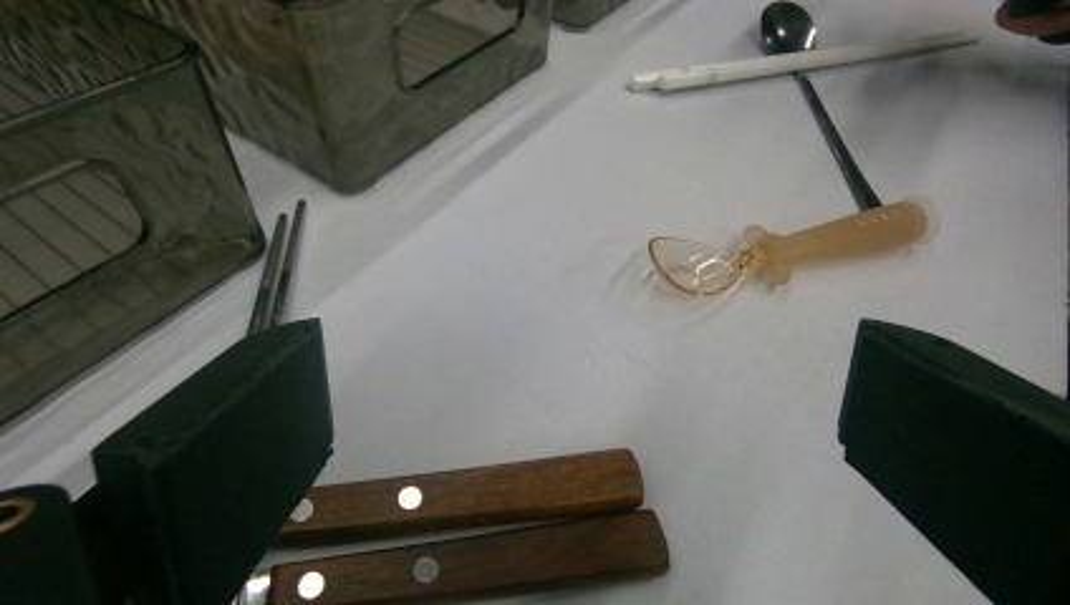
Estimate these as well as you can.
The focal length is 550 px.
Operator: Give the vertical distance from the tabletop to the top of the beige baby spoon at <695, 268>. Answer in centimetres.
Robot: 1.6
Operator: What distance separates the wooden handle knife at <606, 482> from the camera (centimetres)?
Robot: 14.6
